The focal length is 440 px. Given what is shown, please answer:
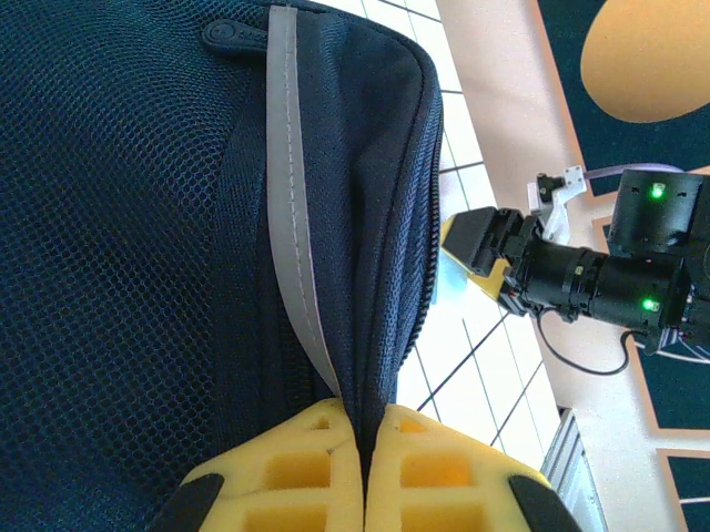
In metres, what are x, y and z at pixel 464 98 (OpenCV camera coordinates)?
(0.153, -0.235, 0.602)

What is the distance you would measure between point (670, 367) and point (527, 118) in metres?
0.399

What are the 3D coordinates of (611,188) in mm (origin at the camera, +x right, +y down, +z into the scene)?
(346, -107, 582)

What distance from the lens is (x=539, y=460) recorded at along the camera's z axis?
569 millimetres

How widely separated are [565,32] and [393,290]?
637 millimetres

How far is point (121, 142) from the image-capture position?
0.124m

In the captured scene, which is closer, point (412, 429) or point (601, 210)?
point (412, 429)

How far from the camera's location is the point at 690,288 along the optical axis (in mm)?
311

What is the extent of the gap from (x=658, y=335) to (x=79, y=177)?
0.368 m

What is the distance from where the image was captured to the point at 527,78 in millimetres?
606

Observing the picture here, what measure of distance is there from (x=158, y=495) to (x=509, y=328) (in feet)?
1.743

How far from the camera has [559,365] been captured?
0.668 m

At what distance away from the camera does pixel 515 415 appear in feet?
1.761

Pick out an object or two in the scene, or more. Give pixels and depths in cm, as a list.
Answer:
- backpack [122, 221]: 12.0 cm
- zipper [427, 188]: 10.3 cm
- tabletop [477, 355]: 49.3 cm

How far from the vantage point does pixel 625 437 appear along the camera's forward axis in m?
0.656

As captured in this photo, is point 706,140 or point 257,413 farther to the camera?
point 706,140

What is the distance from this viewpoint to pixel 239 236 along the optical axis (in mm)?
119

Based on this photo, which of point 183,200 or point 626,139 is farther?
point 626,139
